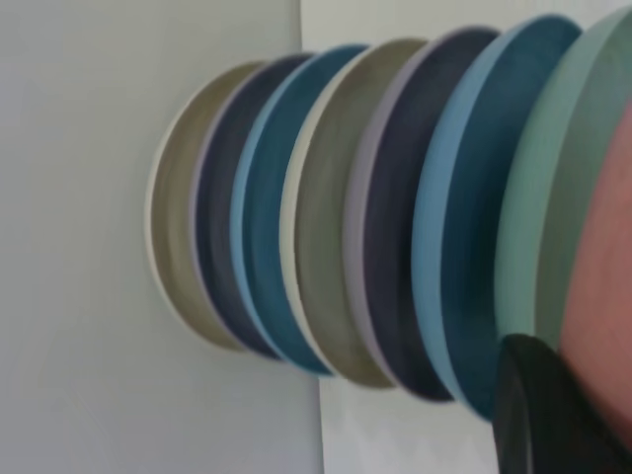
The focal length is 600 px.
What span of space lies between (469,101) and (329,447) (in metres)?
0.402

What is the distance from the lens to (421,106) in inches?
10.64

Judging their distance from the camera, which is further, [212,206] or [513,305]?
[212,206]

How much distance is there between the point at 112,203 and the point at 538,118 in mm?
295

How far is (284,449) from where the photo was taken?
536 millimetres

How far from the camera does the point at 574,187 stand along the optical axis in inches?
8.37

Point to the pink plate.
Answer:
[602,296]

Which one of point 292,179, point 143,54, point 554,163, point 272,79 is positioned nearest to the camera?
point 554,163

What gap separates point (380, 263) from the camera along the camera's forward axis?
259 millimetres

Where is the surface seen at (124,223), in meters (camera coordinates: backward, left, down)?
(-0.422, 0.137, -0.014)

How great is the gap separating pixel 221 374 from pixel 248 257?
206 mm

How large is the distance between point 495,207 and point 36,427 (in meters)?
0.324

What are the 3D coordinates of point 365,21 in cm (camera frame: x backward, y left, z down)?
(-47.9, -3.4, -17.6)

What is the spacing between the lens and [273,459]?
0.527m

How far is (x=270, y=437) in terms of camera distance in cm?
52.3

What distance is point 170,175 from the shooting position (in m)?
0.356

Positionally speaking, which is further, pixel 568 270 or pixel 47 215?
pixel 47 215

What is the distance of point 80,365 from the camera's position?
0.410 m
